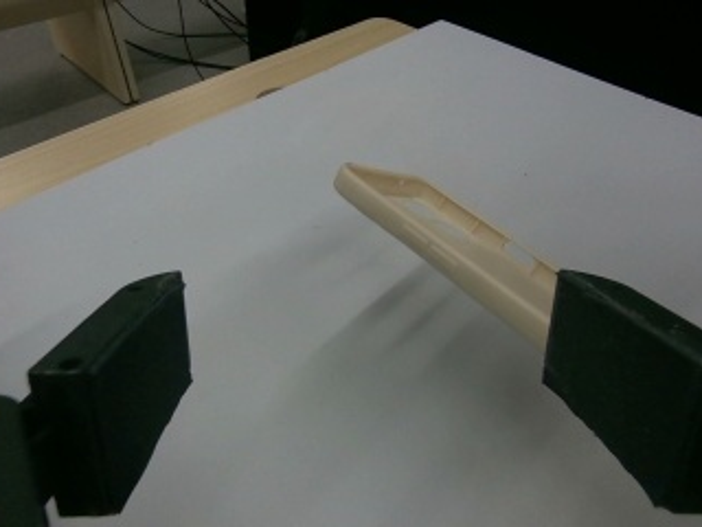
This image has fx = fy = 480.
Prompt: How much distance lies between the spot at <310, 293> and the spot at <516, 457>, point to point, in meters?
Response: 0.140 meters

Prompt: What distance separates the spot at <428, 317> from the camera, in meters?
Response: 0.282 meters

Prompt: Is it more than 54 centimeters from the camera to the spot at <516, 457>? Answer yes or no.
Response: No

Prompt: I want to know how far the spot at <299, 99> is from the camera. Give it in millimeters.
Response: 442 millimeters

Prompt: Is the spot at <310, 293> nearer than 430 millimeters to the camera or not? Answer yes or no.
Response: Yes

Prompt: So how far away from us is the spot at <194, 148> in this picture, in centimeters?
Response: 38.1 centimeters

